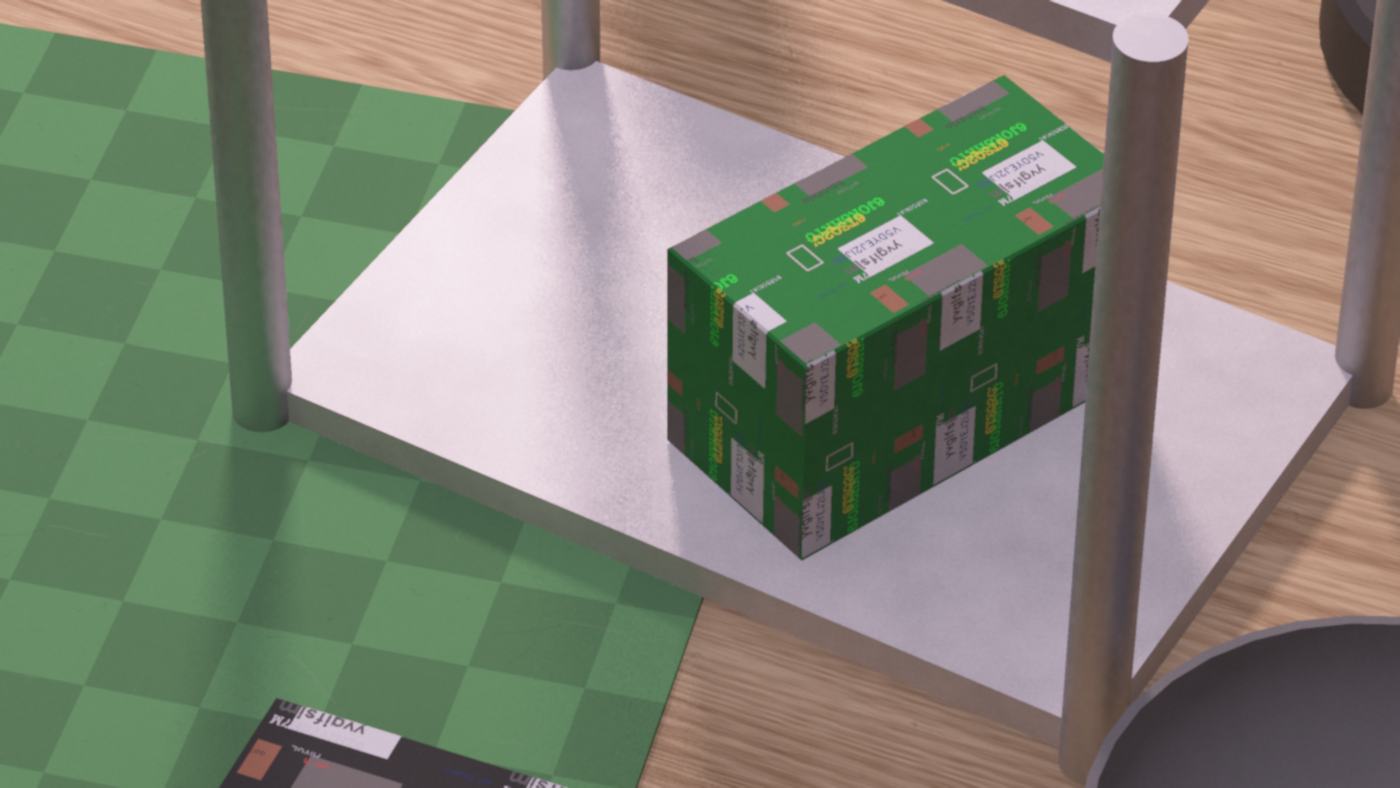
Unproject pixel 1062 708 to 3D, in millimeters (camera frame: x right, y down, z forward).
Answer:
(97, 84, 1422)

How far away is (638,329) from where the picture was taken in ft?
5.06

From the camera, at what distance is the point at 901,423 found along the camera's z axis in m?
1.47

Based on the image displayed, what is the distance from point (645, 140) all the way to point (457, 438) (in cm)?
14.0

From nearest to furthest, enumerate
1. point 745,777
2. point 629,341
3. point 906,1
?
point 745,777 → point 629,341 → point 906,1

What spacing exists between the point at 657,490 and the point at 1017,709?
127 millimetres

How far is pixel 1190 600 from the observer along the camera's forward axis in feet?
4.81

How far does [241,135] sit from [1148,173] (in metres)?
0.29

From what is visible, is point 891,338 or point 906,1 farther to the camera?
point 906,1

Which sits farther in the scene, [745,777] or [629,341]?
[629,341]

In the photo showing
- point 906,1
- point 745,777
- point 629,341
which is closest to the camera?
point 745,777

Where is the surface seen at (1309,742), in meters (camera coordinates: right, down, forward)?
(0.163, 0.093, 1.423)

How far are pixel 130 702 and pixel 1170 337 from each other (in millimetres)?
322

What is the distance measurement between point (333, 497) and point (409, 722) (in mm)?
91

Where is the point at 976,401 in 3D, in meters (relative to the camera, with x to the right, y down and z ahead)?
(0.077, 0.002, 1.485)

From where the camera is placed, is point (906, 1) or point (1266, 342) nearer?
point (1266, 342)

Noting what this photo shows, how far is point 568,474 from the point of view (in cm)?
150.0

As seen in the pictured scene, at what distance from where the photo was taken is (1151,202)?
1287 millimetres

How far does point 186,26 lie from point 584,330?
0.20 m

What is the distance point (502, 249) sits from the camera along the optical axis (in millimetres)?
1568

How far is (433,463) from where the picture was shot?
1509 mm

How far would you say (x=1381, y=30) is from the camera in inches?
56.92

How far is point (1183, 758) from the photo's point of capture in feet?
4.62
